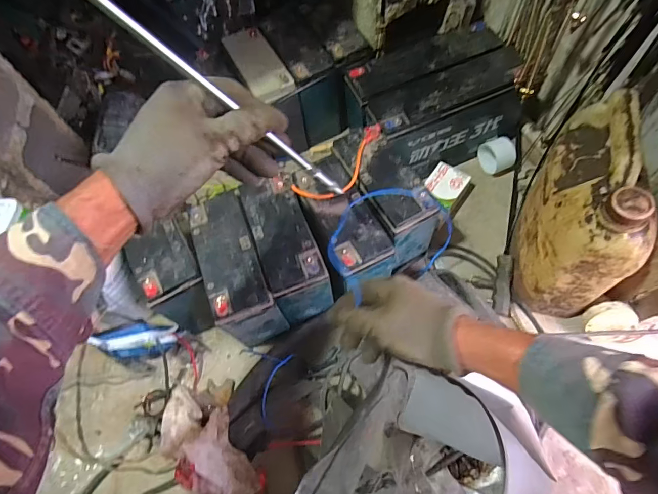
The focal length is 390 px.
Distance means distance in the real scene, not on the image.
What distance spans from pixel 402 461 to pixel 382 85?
0.551 metres

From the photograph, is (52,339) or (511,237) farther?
(511,237)

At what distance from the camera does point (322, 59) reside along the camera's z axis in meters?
0.666

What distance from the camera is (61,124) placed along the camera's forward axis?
2.262ft

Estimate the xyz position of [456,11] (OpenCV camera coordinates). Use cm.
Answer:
(22.5, -41.4, 68.1)

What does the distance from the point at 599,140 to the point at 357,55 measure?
405 millimetres

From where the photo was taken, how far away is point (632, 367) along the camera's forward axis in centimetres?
25.1

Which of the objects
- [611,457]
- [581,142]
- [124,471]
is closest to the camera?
[611,457]

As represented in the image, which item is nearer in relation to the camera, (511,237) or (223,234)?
(223,234)

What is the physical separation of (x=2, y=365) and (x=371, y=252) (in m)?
0.368

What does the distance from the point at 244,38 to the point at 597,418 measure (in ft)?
2.416

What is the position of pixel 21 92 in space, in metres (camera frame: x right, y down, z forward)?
(-0.466, -0.235, 0.607)

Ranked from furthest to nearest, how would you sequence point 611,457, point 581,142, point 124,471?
point 124,471 → point 581,142 → point 611,457

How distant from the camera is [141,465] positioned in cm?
56.0

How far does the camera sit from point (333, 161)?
1.877ft

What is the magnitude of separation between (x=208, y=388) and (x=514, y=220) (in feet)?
1.862

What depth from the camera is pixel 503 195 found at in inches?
27.43

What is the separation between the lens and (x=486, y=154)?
708 millimetres

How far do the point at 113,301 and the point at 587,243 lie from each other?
0.604m

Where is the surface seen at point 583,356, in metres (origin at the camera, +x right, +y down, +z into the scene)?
(0.178, 0.076, 0.268)

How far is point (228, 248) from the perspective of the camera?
1.699 ft

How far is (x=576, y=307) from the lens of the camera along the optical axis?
55.3 cm

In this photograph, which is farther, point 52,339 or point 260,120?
point 260,120
